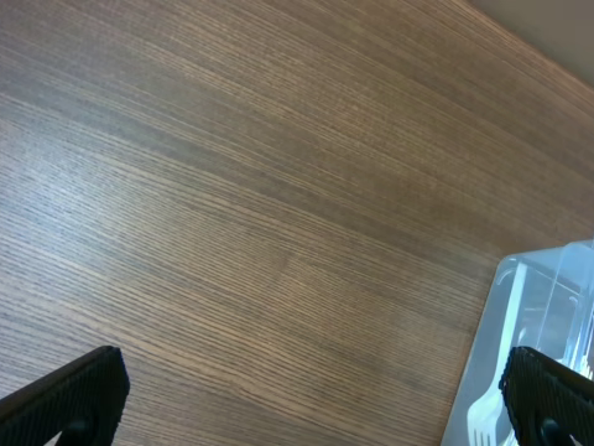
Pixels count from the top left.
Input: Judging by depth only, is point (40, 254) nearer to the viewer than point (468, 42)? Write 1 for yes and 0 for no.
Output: 1
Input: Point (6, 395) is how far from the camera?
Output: about 233mm
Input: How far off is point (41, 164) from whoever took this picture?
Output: about 255mm
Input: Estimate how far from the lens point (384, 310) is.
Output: about 295mm
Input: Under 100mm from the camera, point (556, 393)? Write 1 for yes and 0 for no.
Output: 1
